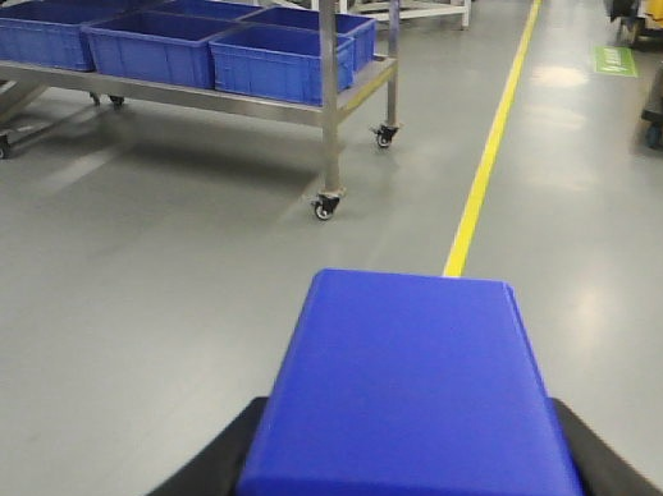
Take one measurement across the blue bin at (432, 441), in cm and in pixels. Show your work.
True size ≈ 4.6 cm
Edges: (252, 441), (565, 441)
Size in pixels = 565 - 252 = 313 px
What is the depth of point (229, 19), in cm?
240.9
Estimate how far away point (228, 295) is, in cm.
185.1
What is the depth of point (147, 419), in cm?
144.4
